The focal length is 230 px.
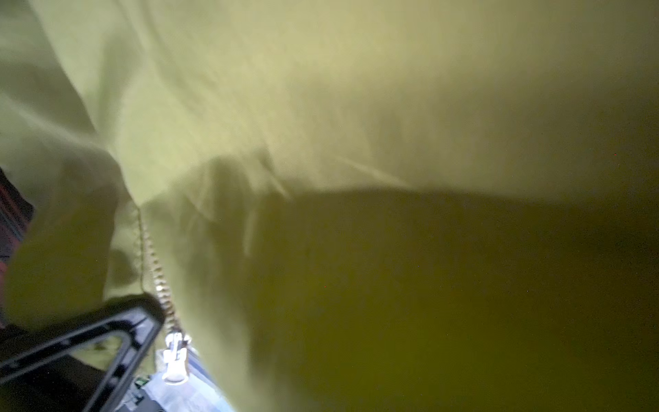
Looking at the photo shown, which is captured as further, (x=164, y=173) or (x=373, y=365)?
(x=164, y=173)

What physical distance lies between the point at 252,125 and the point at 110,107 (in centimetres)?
5.5

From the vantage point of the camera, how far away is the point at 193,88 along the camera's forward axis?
6.3 cm

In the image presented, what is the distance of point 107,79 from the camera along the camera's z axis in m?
0.072

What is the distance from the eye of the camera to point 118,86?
0.233ft

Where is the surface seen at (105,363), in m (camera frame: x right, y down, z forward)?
(-0.102, 0.066, 0.102)

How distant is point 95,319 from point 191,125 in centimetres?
8.8

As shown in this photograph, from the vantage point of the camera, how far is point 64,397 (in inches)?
3.84

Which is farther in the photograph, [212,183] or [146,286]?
[146,286]

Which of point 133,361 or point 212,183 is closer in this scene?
point 212,183

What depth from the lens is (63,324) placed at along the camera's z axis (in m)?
0.090

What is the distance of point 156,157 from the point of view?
75 millimetres

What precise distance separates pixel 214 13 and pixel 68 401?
153mm

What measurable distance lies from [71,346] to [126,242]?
0.042 meters

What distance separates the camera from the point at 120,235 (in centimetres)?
10.5

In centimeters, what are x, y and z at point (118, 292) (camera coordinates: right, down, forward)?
(-9.4, 3.6, 9.9)

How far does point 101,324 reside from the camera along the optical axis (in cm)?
9.3

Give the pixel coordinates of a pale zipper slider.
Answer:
[174,356]
